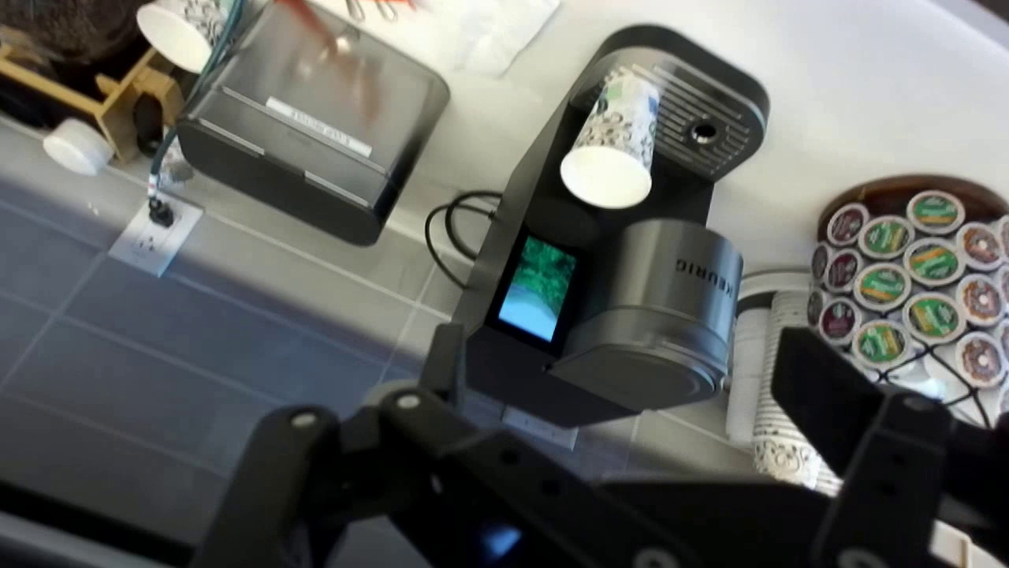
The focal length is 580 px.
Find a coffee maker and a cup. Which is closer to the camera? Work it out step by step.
Coffee maker: at (597, 348), depth ≈ 48.3 cm
Cup: at (608, 160), depth ≈ 53.3 cm
Depths: 48.3 < 53.3
Closer to the camera: coffee maker
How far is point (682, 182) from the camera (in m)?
0.66
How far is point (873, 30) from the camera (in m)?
0.52
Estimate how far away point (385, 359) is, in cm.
83.3
